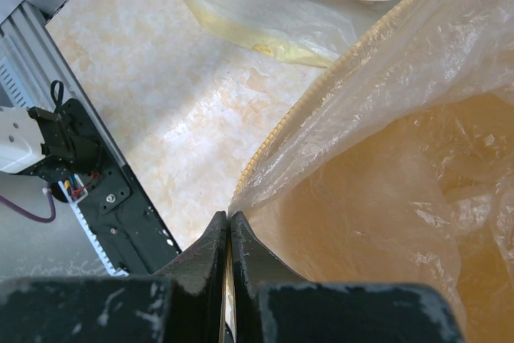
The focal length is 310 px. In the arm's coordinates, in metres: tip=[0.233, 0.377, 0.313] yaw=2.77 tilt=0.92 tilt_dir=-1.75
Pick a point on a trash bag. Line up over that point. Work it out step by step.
Trash bag: at (388, 193)
Going straight down, the gripper lands at: (283, 194)
Offset right in the picture ≈ 0.106 m
Offset up in the picture ≈ 0.008 m
Picture right, in the arm's axes = (cos(yaw), sin(yaw)) = (cos(2.77), sin(2.77)) = (-0.932, 0.363)
Picture up, in the arm's axes = (-sin(yaw), cos(yaw)) = (-0.363, -0.932)
Move = offset right · picture right + offset up · picture up = 0.106 · (-0.932, 0.363) + 0.008 · (-0.363, -0.932) = (-0.102, 0.031) m
Target = tip + move = (0.233, 0.377) + (-0.102, 0.031) = (0.131, 0.408) m
Distance to move = √((-0.102)² + 0.031²) = 0.107 m
Lined up before moving (within 0.02 m)? 0.107 ≥ 0.02, so no
